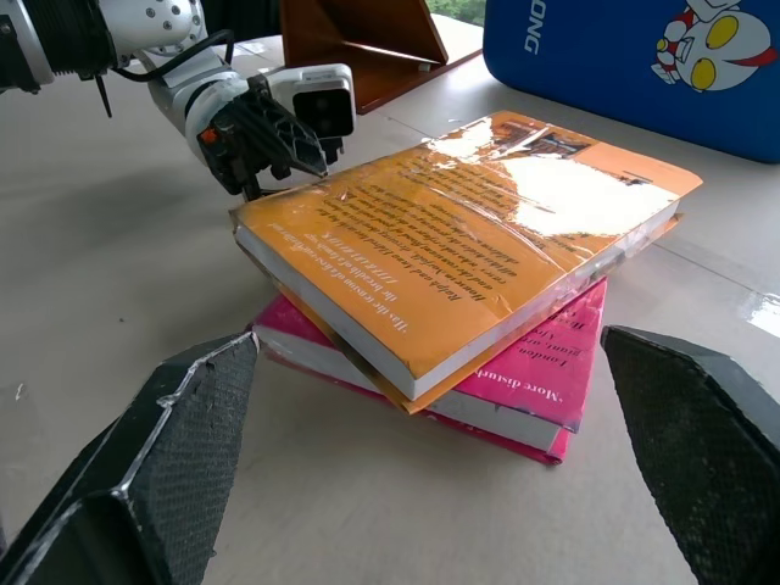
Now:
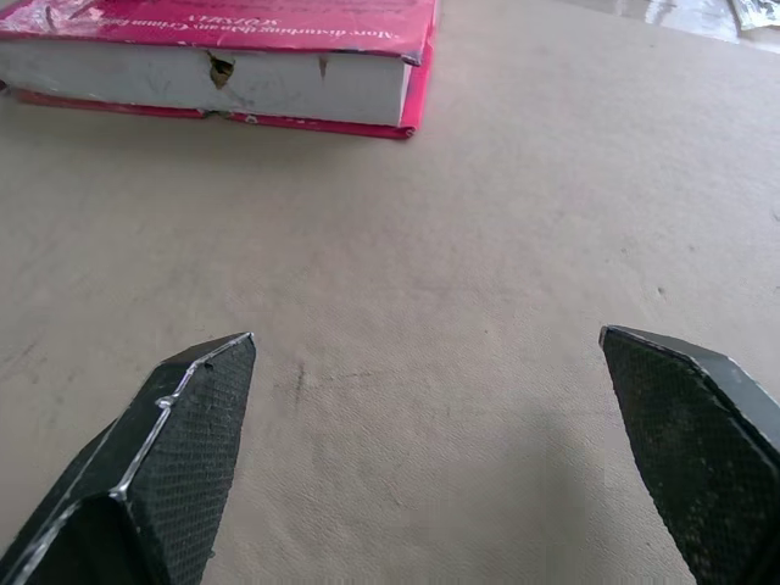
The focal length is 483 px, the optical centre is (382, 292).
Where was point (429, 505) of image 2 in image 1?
out of view
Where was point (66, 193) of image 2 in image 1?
[293, 473]
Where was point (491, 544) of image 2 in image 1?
out of view
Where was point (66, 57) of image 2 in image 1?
[307, 346]
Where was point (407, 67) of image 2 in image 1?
[566, 424]
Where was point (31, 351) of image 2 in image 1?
out of view
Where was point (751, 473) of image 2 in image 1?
on the gripper
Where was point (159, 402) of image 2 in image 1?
on the gripper
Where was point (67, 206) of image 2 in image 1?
[293, 489]
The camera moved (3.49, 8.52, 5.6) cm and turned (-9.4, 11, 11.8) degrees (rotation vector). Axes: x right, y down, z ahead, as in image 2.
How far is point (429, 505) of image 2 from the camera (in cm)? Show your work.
Same point in image 1: out of view, so can't triangulate
Depth ≈ 9.3 cm
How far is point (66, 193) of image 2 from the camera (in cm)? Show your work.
Same point in image 1: (293, 473)
Lens distortion: small
With the camera's turn undone = (293, 473) rotated by (9.4, -11, -11.8) degrees = (232, 417)
Parallax in y = 417 - 193 = 224 px
Pixels from centre = 417 - 292 = 125 px
Depth = (focal length × move down - pixels from centre × move ahead) / parallax = (483 × 8.52 - 125 × 5.6) / 224 = (4115.16 - 700) / 224 = 3415.16 / 224 = 15.2 cm
